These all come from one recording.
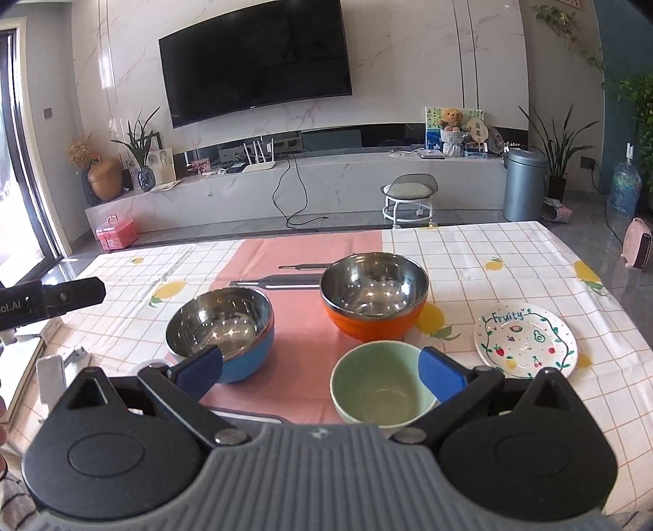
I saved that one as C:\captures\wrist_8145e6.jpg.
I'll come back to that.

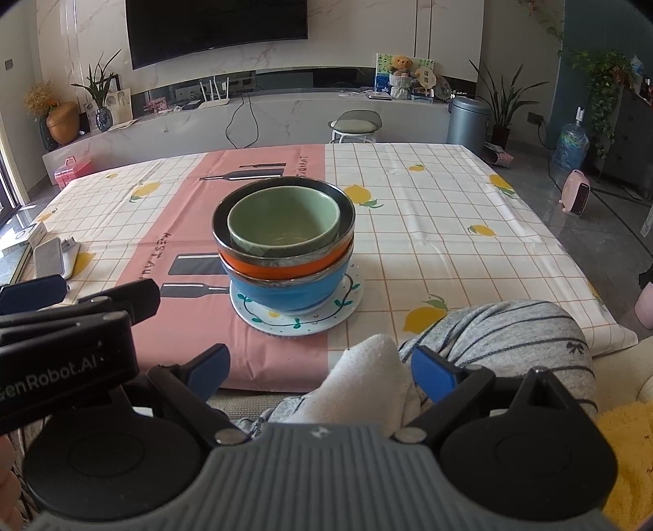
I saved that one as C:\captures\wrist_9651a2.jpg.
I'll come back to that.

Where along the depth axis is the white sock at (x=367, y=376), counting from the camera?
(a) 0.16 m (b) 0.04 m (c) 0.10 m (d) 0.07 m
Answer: a
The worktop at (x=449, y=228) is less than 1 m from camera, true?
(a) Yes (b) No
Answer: a
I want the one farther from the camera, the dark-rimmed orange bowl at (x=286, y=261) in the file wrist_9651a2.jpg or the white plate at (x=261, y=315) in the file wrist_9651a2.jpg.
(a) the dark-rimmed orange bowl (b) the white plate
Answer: b
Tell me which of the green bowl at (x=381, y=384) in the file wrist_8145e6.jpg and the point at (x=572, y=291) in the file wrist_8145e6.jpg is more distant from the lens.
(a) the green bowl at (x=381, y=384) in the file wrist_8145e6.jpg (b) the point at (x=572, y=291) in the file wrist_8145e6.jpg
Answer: b
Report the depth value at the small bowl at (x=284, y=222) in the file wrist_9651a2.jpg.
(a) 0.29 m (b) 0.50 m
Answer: a
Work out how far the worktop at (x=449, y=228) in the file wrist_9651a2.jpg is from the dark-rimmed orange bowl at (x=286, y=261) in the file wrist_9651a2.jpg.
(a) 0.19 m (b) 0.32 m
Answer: b
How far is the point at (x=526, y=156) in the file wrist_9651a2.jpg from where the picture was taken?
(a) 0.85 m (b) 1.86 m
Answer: b
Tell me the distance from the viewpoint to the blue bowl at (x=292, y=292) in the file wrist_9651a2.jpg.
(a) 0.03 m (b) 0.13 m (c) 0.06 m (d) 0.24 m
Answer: d
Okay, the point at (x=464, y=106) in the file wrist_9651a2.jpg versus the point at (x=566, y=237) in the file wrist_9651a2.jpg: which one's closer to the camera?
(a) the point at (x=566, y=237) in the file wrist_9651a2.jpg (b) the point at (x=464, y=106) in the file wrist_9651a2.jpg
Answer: a
